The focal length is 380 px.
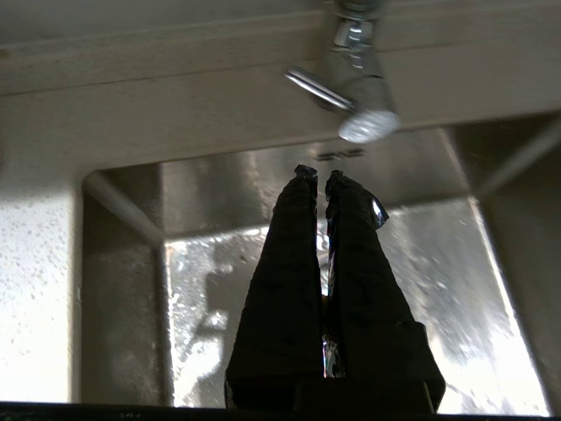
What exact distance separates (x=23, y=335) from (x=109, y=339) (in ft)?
0.262

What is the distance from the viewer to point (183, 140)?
349 millimetres

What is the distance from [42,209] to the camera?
1.054 ft

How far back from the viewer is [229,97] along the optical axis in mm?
364

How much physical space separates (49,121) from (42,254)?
12.6cm

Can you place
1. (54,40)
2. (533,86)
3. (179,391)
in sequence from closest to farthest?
(54,40) < (533,86) < (179,391)

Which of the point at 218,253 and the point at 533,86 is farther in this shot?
the point at 218,253

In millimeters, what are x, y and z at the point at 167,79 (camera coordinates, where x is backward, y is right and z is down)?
(-368, -109, -126)

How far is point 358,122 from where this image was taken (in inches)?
11.07

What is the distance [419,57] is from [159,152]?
0.273 meters

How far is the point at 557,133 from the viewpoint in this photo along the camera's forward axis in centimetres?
40.1

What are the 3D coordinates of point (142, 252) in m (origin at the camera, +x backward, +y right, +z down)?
(-0.461, -0.167, 0.051)

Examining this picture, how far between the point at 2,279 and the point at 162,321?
210 mm

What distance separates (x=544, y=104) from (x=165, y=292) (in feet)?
1.559

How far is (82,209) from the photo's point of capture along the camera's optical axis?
0.333 meters

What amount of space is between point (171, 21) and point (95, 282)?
0.240 metres

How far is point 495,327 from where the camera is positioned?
501 mm

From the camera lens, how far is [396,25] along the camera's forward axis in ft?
1.202

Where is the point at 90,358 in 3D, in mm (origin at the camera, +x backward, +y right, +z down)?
(-315, -159, 124)

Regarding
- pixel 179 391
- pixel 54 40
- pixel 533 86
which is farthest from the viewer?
pixel 179 391

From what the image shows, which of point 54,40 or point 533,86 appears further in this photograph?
point 533,86

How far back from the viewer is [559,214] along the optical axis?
0.419 meters

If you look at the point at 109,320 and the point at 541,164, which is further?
the point at 541,164
